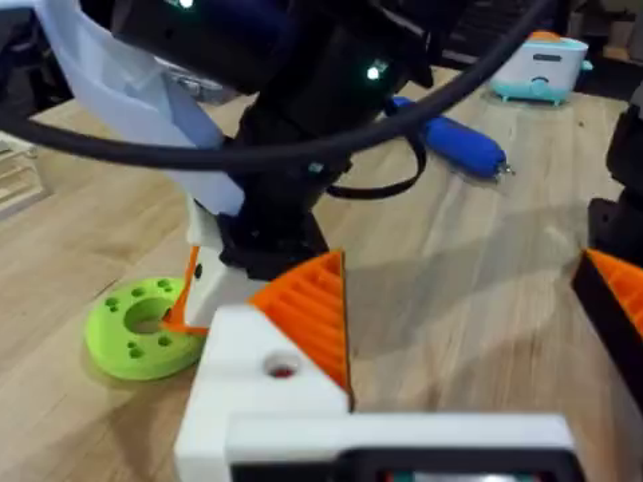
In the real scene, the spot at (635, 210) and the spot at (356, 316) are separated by 0.25 meters, point to point.
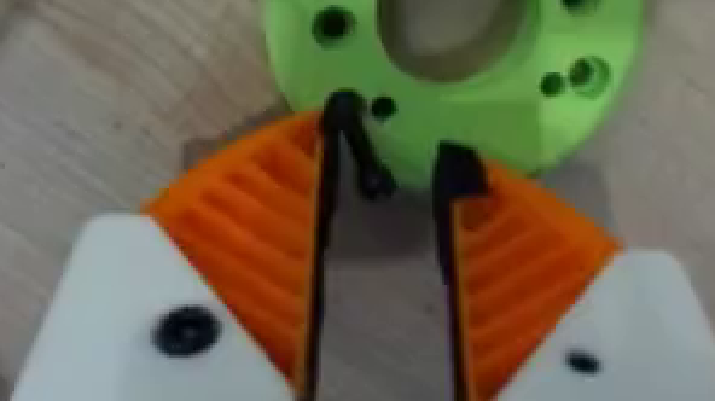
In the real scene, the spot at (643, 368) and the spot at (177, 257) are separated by 0.08 meters, point to point.
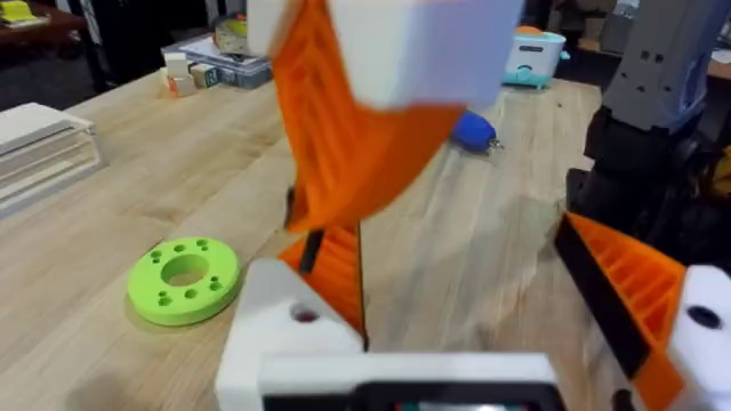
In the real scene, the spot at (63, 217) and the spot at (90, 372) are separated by 0.20 meters, point to point.
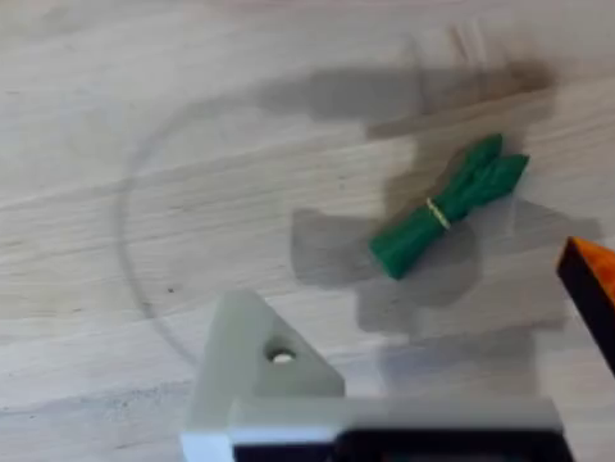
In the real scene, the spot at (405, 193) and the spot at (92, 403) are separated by 0.26 meters, point to point.
